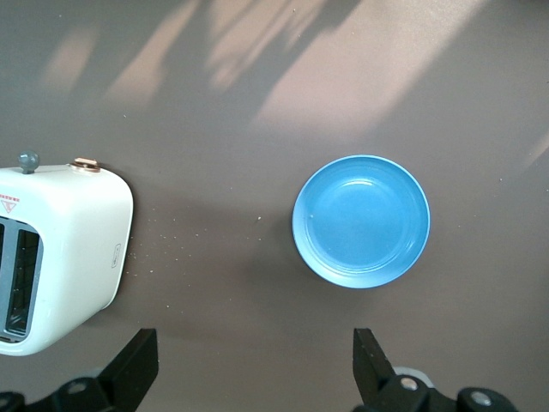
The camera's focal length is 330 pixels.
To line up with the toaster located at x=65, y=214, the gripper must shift left.
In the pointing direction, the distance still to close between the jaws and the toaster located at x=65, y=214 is twenty-one centimetres.
